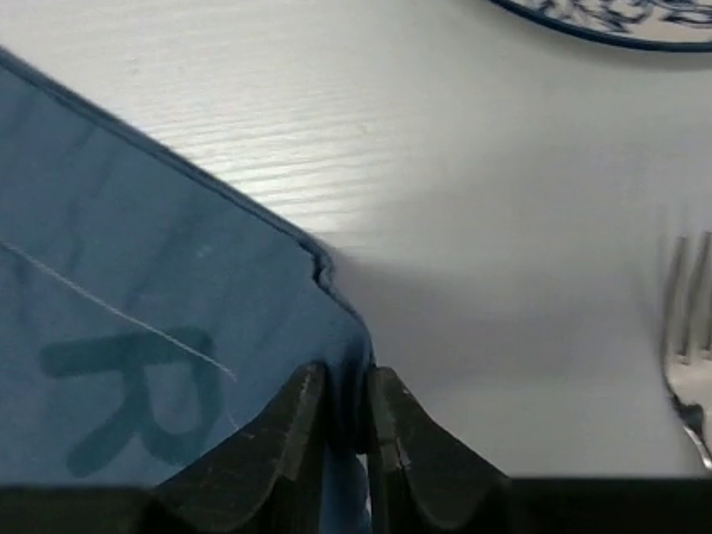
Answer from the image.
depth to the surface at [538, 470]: 20.4 cm
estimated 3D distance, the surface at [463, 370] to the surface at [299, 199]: 7.1 cm
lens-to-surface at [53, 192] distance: 20.2 cm
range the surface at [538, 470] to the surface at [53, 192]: 17.1 cm
